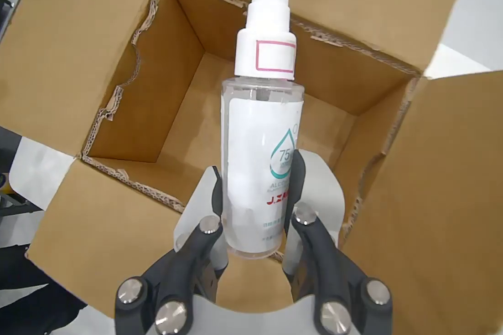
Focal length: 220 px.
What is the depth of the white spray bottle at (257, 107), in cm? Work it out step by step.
True span ≈ 3.5 cm
Opposite edges: (221, 104), (301, 112)
Apparent span = √((301 − 221)² + (112 − 104)²) = 80 px
Distance from the camera = focal length × true span ÷ apparent span = 220 × 3.5 ÷ 80 = 9.6 cm
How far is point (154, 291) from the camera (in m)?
0.070
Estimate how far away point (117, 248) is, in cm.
21.5
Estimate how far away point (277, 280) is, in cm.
21.2
